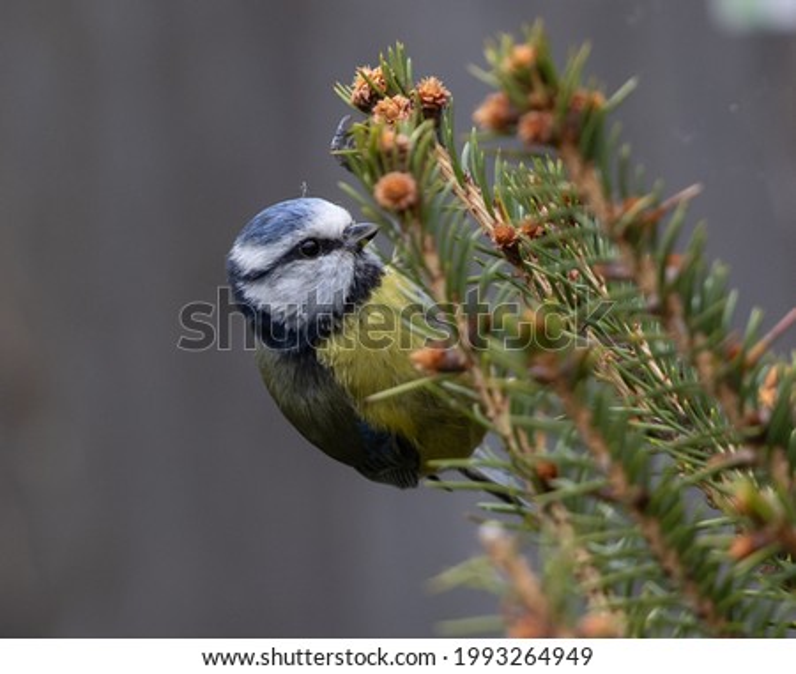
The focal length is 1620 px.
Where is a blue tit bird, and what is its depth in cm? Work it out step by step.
Location: (336, 344)
Edge pixels: (266, 209), (418, 478)
Size in pixels = √((418 − 266)² + (478 − 209)²) = 309 px
Physical size ≈ 6.8 cm
Distance from the camera = focal length × physical size / size in pixels = 1620 × 6.8 / 309 = 35.7 cm
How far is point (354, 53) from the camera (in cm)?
44.3
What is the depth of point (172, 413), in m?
0.45
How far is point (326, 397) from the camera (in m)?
0.35
